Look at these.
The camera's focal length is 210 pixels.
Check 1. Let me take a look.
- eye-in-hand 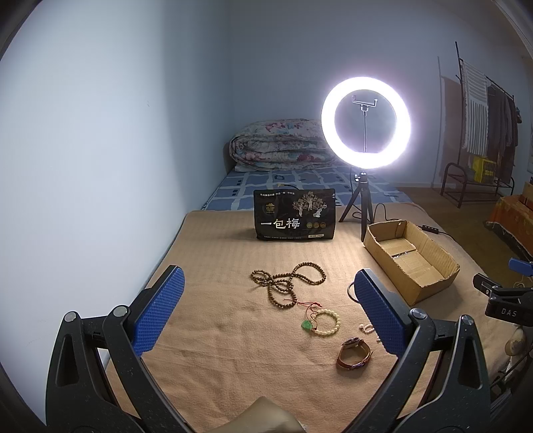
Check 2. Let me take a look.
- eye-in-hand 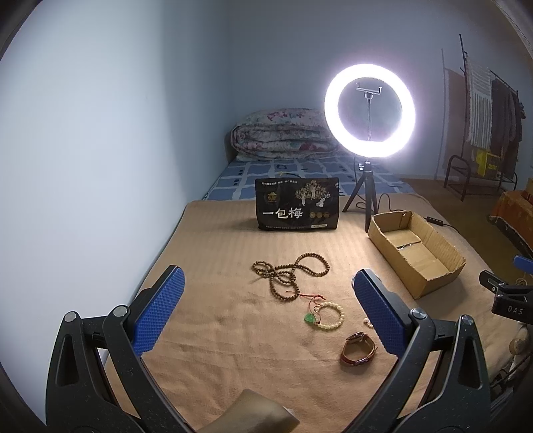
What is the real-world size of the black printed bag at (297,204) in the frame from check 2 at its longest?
24.0 centimetres

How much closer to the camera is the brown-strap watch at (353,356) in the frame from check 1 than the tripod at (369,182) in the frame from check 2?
28.3 centimetres

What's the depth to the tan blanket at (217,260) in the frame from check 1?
53.5 centimetres

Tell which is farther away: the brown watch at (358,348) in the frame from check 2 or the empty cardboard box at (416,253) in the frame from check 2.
The empty cardboard box

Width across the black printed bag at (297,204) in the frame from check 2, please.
15.2 centimetres

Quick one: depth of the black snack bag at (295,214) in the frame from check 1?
59.2 centimetres

